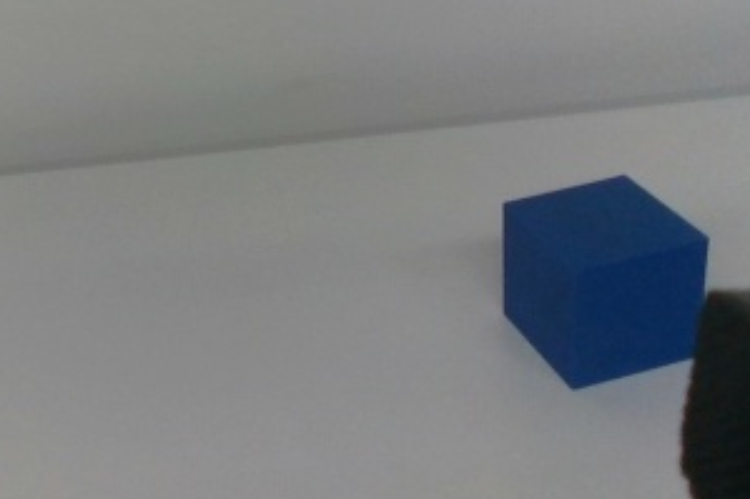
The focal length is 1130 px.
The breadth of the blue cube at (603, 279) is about 8 cm.
